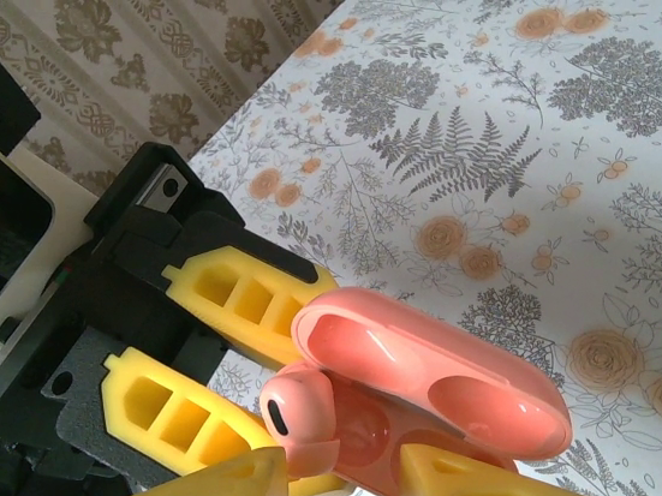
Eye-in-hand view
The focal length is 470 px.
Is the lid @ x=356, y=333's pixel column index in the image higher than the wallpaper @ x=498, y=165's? no
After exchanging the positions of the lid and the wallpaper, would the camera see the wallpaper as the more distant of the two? no
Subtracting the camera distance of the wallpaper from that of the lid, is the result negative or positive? negative
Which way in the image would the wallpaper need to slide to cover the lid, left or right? left
